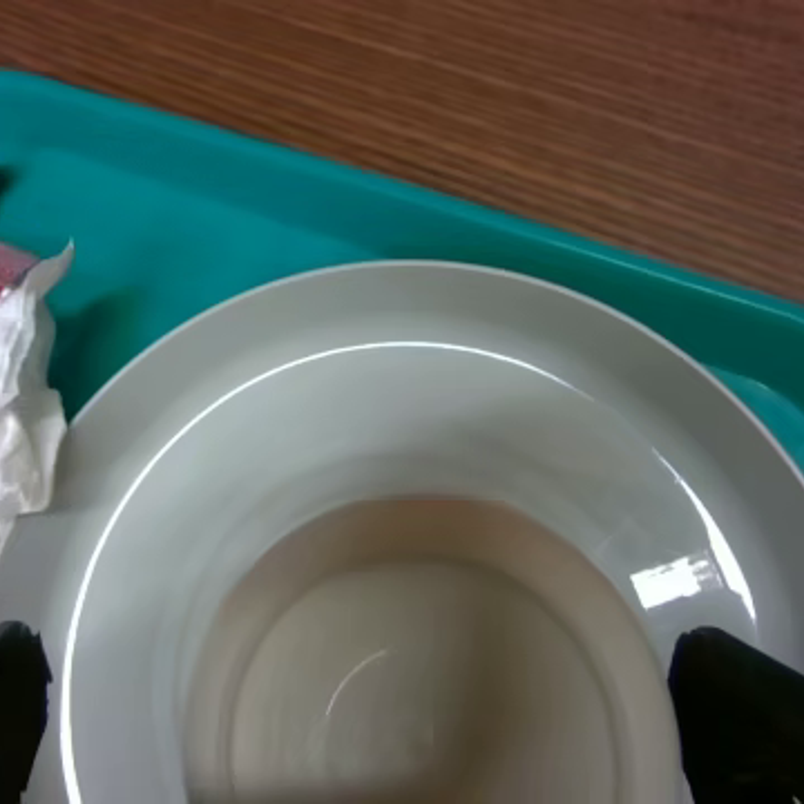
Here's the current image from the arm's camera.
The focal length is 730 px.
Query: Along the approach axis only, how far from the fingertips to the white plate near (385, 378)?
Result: Roughly 0.094 m.
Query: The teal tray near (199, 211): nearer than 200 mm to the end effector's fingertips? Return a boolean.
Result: True
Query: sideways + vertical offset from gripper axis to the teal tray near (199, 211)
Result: 0.044 m to the left, 0.035 m up.
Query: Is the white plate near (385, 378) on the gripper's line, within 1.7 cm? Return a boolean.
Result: True
